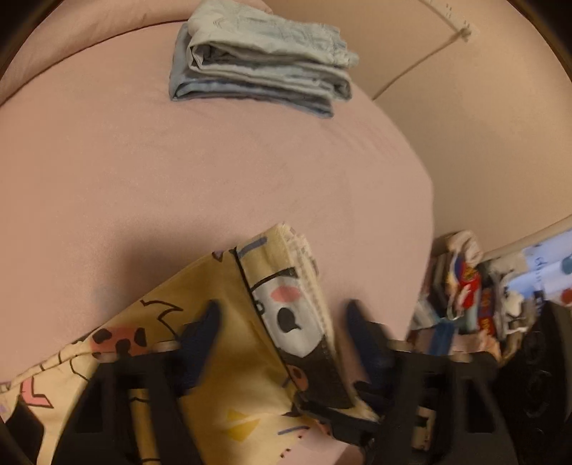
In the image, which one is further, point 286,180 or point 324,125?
point 324,125

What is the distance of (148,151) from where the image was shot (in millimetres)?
148

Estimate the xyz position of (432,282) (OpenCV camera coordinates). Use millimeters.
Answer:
(634, 170, 782)

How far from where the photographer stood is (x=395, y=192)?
0.996ft

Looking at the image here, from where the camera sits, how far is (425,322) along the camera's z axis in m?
0.843

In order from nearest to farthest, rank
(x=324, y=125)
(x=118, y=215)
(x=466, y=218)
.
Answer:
(x=118, y=215) < (x=324, y=125) < (x=466, y=218)

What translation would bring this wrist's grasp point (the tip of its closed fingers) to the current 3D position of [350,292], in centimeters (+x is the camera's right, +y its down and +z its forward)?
(6.2, 1.2, 6.9)

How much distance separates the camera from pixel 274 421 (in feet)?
0.397

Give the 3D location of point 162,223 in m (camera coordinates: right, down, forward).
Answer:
(-0.087, -0.014, 0.139)

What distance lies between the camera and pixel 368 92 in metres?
0.652

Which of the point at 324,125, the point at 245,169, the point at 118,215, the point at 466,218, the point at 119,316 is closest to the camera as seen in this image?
the point at 119,316

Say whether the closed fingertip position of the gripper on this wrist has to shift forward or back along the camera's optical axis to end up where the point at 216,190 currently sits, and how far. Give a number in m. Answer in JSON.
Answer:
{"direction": "forward", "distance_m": 0.038}

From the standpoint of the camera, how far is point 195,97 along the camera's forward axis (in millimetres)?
187

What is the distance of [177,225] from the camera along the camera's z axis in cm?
14.4

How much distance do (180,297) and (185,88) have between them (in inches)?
8.07

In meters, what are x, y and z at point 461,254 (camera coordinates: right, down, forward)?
(0.762, 0.048, 0.724)

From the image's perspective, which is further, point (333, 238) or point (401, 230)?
point (401, 230)

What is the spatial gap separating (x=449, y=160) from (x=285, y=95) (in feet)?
2.482

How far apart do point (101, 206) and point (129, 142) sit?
0.065 m

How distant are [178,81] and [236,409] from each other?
0.964 feet

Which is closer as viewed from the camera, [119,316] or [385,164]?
[119,316]

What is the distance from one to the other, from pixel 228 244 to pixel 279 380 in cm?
10.5

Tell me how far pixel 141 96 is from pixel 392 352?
295 millimetres

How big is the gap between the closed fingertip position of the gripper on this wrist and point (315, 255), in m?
0.072

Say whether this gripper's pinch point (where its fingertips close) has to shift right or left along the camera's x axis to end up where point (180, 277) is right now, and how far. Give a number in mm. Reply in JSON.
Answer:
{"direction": "left", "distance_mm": 67}

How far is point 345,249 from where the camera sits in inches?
8.39

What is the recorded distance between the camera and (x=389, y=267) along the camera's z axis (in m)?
0.239
